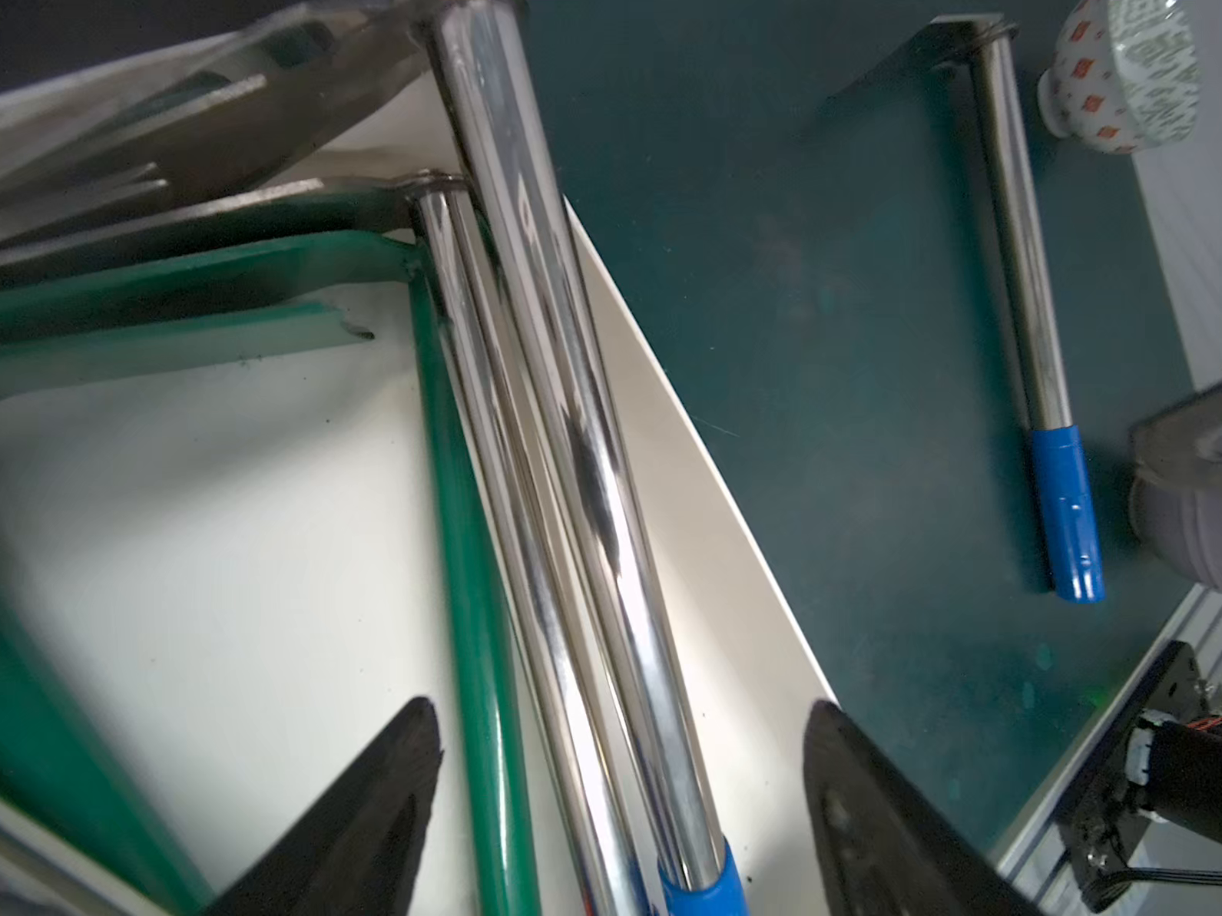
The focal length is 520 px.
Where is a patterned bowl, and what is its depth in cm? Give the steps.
Location: (1117, 85)
Opposite edges: (1042, 74), (1198, 74)
Apparent size = 1198 − 1042 = 156 px
True size ≈ 10.4 cm
Distance = focal length × true size / apparent size = 520 × 10.4 / 156 = 34.7 cm
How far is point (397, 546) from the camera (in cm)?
18.8
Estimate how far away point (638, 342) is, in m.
0.15
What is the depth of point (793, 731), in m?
0.22
